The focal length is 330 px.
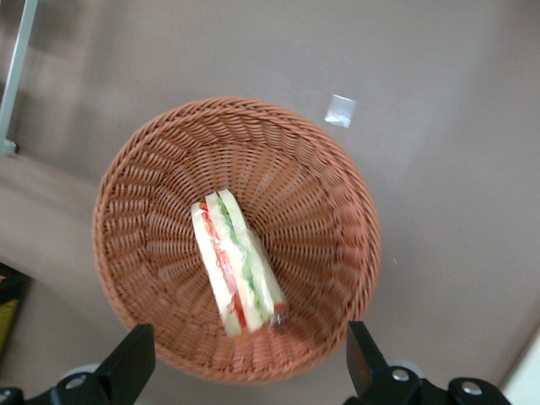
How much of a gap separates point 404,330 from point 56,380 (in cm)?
45.7

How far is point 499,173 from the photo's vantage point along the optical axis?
1.131 ft

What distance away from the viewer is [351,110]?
1.153 feet

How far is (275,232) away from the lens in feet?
1.209

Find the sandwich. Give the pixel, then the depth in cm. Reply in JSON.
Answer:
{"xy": [235, 261], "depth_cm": 29.8}

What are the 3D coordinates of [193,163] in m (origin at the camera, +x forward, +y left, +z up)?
(0.364, 0.088, 0.049)

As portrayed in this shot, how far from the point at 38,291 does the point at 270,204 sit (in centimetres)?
32.7

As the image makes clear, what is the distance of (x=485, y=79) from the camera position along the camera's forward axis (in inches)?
13.16

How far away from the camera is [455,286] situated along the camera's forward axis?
36.5 cm

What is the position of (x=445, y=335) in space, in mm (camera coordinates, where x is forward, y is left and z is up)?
(373, -198, -147)

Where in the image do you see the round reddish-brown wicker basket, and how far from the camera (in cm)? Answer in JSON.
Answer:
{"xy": [151, 186], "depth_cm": 37.0}

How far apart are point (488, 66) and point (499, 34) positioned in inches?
1.22

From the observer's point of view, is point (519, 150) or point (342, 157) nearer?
point (342, 157)

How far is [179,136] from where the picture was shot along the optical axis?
33.5 cm

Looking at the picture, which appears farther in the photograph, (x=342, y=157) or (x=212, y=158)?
(x=212, y=158)

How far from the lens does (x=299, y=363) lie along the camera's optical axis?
0.335 meters

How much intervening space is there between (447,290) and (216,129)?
310 millimetres

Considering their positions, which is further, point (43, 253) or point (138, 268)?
point (43, 253)

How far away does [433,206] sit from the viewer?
35.6cm
